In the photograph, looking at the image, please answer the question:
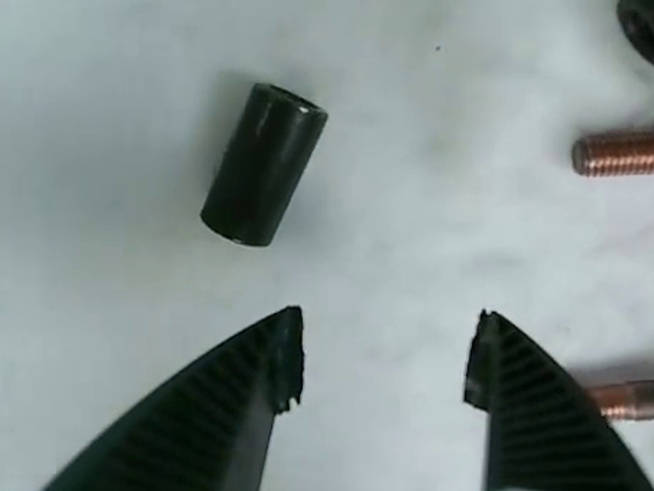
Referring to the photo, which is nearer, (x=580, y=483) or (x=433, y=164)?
(x=580, y=483)

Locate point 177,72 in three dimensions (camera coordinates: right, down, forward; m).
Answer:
(-0.034, -0.039, 0.146)

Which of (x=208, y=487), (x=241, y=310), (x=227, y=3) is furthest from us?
(x=241, y=310)

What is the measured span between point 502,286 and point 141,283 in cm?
8.9

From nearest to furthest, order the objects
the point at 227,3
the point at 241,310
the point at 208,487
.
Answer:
the point at 208,487 → the point at 227,3 → the point at 241,310

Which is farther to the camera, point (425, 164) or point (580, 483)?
point (425, 164)

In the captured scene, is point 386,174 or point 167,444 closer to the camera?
point 167,444

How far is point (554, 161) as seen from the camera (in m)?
0.147

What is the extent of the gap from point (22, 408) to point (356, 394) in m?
0.088

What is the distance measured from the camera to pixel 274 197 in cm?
14.0

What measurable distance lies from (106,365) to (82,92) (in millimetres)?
69

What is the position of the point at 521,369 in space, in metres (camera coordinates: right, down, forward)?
(0.034, 0.021, 0.112)

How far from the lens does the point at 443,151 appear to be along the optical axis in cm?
14.8

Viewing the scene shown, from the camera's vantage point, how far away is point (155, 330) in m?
0.166

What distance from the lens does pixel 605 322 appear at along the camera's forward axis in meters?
0.158

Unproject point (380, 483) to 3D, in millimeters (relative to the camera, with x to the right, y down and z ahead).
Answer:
(14, 63, 176)

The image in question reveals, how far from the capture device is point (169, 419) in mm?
97

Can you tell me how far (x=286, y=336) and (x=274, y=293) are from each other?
0.041 metres

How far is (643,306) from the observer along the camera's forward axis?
15.6cm

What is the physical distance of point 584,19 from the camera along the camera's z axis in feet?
0.450

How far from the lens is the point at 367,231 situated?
15.5 cm

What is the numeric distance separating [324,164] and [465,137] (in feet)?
0.108

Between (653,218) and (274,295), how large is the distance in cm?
9.2
